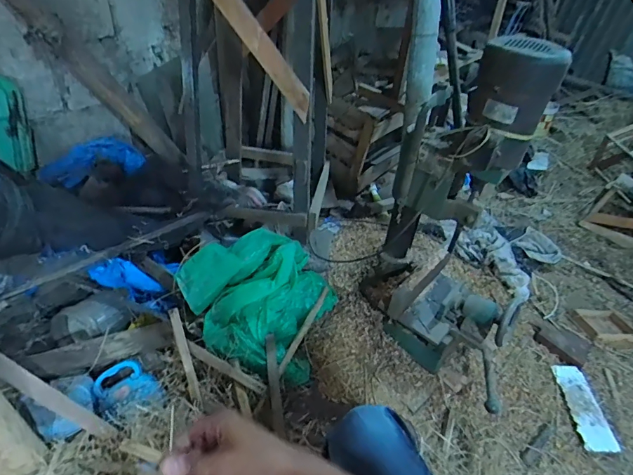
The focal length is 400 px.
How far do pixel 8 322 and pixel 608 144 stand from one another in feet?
8.60

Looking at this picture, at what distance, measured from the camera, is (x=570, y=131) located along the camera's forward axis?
2.38m

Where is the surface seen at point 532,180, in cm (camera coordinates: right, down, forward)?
(108.0, -28.2, 200.4)

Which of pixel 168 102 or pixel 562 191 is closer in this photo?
pixel 168 102

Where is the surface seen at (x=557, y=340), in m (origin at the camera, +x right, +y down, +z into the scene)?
(0.705, 0.301, 1.174)

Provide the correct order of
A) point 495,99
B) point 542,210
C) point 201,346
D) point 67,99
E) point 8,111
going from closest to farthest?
point 495,99 < point 201,346 < point 8,111 < point 67,99 < point 542,210

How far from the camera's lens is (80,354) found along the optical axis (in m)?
0.90

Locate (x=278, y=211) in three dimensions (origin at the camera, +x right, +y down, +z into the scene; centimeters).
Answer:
(-11.7, -8.0, 122.4)

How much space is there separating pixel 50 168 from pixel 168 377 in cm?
78.0

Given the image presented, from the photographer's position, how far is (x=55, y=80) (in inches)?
45.46

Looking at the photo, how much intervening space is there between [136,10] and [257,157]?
1.999 feet

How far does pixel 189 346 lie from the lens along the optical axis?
2.977 feet

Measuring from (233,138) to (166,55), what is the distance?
346 millimetres

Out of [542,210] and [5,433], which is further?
[542,210]

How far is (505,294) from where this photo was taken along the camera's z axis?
4.138 feet

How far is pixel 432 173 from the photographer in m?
0.84

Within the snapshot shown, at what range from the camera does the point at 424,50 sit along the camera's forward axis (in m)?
1.24

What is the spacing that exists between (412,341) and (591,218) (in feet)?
4.08

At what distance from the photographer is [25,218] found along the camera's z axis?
0.85 meters

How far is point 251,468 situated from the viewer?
35.8cm

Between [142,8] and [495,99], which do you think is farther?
[142,8]

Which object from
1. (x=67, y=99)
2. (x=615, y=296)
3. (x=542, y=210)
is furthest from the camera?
(x=542, y=210)

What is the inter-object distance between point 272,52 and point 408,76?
1.842ft
